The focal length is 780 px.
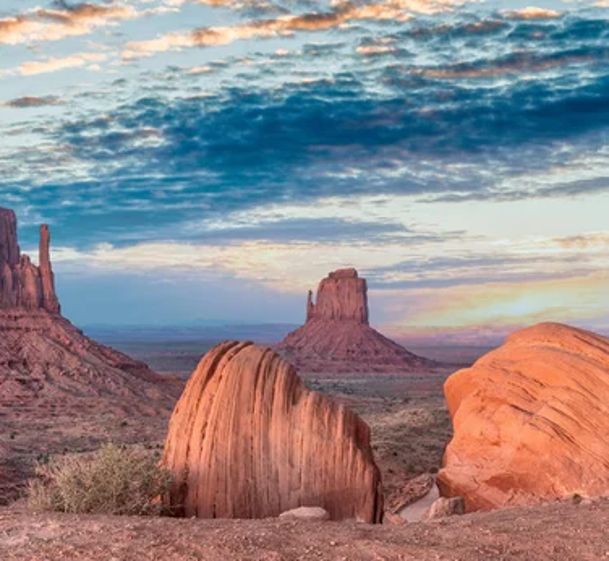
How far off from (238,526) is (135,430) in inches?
1881

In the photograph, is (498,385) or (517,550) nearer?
(517,550)

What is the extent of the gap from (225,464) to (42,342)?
68.9 meters

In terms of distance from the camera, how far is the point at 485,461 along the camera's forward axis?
55.7ft

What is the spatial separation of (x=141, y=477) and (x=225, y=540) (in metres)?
4.97

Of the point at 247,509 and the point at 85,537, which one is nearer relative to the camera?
the point at 85,537

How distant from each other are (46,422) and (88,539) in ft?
175

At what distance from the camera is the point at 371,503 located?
1589 centimetres

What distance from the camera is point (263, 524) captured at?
10.8m

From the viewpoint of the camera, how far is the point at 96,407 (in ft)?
219

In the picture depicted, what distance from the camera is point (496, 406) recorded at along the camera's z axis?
1774 centimetres

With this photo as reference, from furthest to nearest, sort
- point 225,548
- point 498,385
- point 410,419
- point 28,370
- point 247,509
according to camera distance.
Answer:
point 28,370 → point 410,419 → point 498,385 → point 247,509 → point 225,548

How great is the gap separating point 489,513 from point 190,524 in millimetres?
4766

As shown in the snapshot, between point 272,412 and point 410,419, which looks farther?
point 410,419

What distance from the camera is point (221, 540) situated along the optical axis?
9.45 m

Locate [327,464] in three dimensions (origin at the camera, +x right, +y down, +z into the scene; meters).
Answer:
(0.47, 3.70, 15.60)

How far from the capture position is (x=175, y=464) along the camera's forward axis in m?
15.4

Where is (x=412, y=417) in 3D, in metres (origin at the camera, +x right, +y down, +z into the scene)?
(7.24, 9.23, 52.29)

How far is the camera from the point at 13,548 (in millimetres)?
9112

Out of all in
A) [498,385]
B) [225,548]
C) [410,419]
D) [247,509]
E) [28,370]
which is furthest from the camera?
[28,370]

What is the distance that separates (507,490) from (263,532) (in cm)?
777

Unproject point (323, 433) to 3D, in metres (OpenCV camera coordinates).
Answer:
(0.38, 3.11, 15.76)

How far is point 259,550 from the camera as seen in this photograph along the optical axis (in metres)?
9.02
